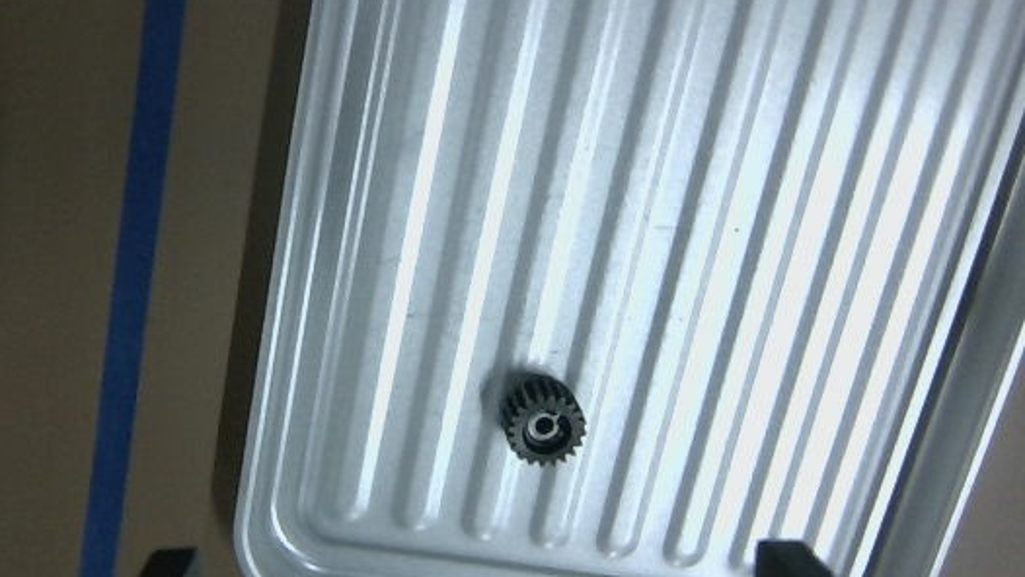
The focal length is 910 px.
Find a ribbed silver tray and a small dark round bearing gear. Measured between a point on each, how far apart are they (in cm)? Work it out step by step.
Ribbed silver tray: pixel (663, 102), depth: about 23.3 cm
Small dark round bearing gear: pixel (542, 418), depth: about 24.7 cm
Gap in the image plane: about 8.9 cm
Depth gap = 24.7 - 23.3 = 1.4 cm
Total distance = sqrt(gap in the image plane^2 + depth gap^2) = sqrt(8.9^2 + 1.4^2) = 9.0 cm
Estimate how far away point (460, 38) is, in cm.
22.7
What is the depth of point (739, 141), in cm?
23.7
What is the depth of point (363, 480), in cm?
25.6
